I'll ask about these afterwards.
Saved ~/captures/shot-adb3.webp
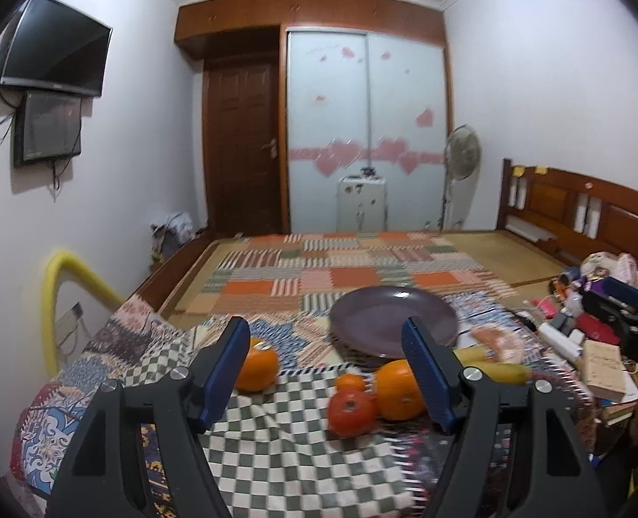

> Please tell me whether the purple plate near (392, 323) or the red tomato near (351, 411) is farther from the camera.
The purple plate.
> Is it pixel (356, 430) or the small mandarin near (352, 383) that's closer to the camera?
Pixel (356, 430).
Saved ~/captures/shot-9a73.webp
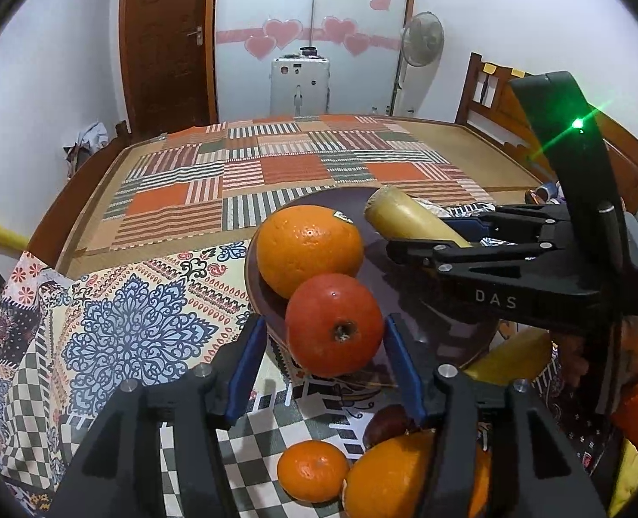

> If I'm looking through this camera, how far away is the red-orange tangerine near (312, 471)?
8.8 cm.
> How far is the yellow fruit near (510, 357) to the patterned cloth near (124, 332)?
26.7 cm.
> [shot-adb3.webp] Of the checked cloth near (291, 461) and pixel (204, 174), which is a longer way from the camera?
Pixel (204, 174).
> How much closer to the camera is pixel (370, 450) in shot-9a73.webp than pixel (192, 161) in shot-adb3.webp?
238.2 cm.
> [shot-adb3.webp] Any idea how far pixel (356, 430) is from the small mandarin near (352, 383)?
5.9 cm.
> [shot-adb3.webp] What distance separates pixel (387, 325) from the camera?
37.7 cm.
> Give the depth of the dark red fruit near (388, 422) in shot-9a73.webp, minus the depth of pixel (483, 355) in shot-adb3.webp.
-13.9 cm.
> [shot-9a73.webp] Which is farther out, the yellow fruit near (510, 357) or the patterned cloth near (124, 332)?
The patterned cloth.
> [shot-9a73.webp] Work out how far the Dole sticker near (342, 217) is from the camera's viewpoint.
15.7 cm.
